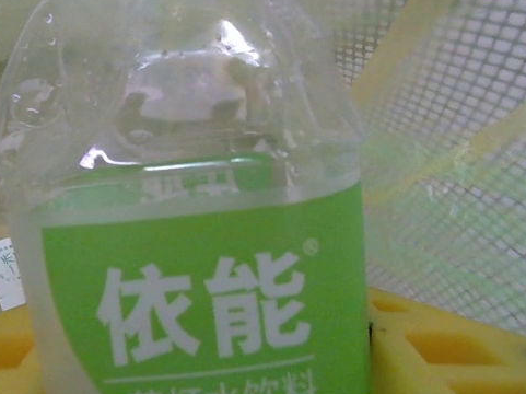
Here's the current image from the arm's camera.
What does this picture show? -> A clear plastic bottle with a green label bearing white Chinese characters stands in front of yellow plastic parts and a pale mesh.
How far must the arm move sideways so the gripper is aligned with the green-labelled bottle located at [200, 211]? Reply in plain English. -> For the green-labelled bottle located at [200, 211]: 0.3 cm to the left.
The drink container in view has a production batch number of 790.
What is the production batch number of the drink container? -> Its production batch number is 790.
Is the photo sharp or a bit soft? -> The photo is a bit soft and grainy.
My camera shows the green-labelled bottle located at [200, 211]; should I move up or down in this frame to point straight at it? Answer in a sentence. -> It has to go up to point at the green-labelled bottle located at [200, 211].
